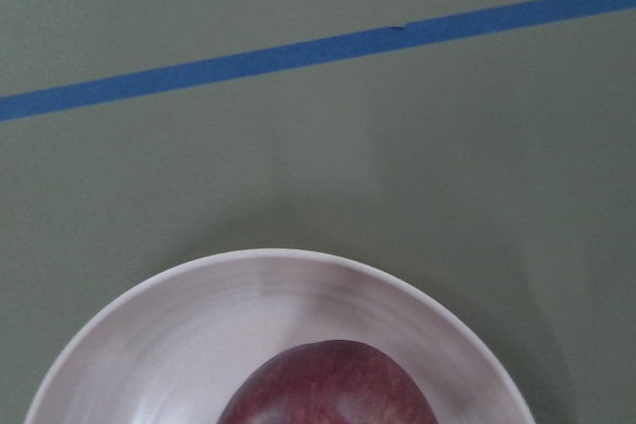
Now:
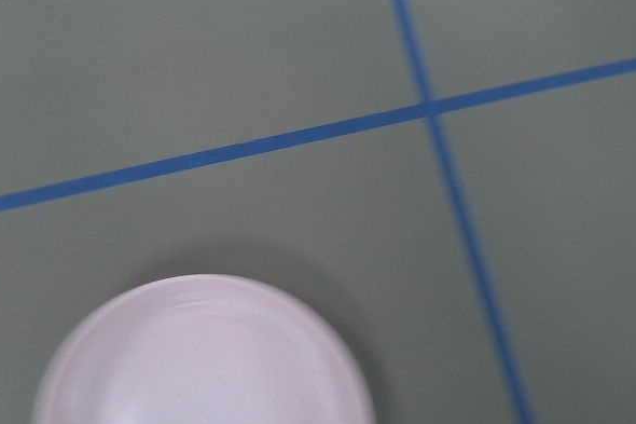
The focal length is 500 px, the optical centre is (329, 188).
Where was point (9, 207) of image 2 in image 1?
[42, 111]
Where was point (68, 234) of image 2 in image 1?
[127, 158]
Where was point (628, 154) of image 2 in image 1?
out of view
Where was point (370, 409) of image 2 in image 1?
out of view
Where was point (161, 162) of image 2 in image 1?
[271, 50]
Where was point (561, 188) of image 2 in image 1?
out of view
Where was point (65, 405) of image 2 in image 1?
[115, 420]
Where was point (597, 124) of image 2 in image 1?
out of view
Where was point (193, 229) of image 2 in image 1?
[318, 161]
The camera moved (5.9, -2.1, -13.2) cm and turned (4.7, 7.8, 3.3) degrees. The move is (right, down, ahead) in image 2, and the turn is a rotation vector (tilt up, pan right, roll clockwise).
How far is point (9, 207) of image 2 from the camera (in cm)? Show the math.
Match in image 1: (42, 111)
Lens distortion: small
With the camera's turn undone = (42, 111) rotated by (-4.7, -7.8, -3.3) degrees = (-57, 167)
Parallax in x = -57 - 9 = -66 px
Pixels from centre = -57 - 329 = -386 px
Depth = (focal length * move right - pixels from centre * move ahead) / parallax = (500 * 5.9 - (-386) * (-13.2)) / (-66) = (2950 - 5095.2) / (-66) = -2145.2 / (-66) = 32.5 cm
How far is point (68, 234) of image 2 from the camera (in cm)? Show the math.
Match in image 1: (127, 158)
Lens distortion: small
With the camera's turn undone = (127, 158) rotated by (-4.7, -7.8, -3.3) degrees = (43, 213)
Parallax in x = 43 - 68 = -25 px
Pixels from centre = 43 - 329 = -286 px
Depth = (focal length * move right - pixels from centre * move ahead) / parallax = (500 * 5.9 - (-286) * (-13.2)) / (-25) = (2950 - 3775.2) / (-25) = -825.2 / (-25) = 33.0 cm
